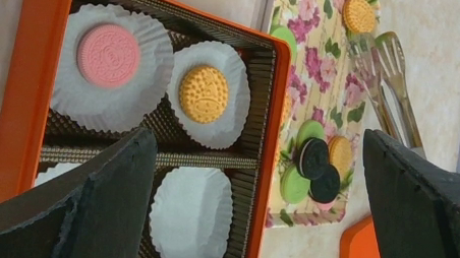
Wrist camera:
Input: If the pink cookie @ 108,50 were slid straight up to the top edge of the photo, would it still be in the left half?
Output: Yes.
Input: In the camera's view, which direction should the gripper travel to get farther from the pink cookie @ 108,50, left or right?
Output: Right.
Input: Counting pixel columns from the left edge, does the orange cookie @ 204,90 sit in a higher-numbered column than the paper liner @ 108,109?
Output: Yes.
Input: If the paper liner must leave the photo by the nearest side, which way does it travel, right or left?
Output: Left.
